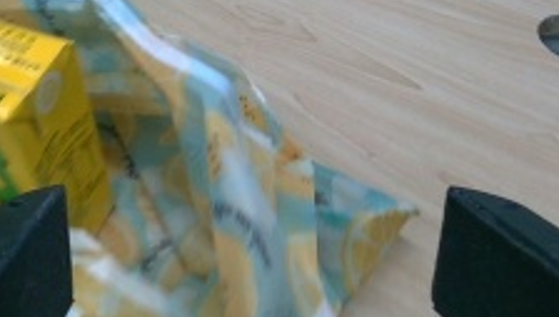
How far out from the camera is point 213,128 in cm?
18.8

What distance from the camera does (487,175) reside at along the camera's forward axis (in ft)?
0.99

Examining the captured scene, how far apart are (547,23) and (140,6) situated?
271 mm

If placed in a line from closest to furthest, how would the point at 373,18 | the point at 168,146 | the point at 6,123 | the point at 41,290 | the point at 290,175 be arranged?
the point at 41,290 < the point at 6,123 < the point at 290,175 < the point at 168,146 < the point at 373,18

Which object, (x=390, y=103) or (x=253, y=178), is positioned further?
(x=390, y=103)

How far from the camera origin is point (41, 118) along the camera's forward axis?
0.18 meters

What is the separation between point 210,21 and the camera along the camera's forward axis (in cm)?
36.1

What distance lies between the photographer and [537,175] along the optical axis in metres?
0.30

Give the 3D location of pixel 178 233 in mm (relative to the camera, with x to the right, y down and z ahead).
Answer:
(-48, 35, 251)

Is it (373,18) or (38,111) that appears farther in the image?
(373,18)

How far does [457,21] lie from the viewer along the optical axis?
38.2 centimetres

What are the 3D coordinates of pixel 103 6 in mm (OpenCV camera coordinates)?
(-70, -61, 211)

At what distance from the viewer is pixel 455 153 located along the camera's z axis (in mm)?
309

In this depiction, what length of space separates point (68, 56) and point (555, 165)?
0.838ft

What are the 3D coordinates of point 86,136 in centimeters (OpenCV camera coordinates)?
(-7.8, -0.9, 21.2)

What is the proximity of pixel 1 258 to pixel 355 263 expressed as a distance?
179 millimetres

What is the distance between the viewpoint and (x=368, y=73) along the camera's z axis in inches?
13.49

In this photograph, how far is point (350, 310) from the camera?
0.24 metres

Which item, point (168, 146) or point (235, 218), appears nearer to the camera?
point (235, 218)

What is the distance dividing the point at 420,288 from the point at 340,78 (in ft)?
0.45

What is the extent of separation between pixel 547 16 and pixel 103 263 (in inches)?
13.26

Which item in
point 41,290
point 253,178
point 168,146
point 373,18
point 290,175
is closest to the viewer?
point 41,290

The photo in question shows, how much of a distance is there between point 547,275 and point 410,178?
0.721 ft
